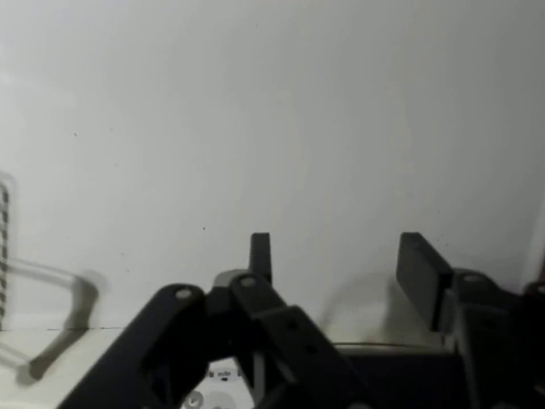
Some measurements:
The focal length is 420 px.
How far is the surface at (448, 253) from where the picture was taken, in centimetres? -> 43.9 centimetres
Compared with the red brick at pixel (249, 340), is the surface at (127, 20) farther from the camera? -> Not found
Distance of the panel at pixel (222, 391) from the lens, in centimetres? -> 40.2 centimetres
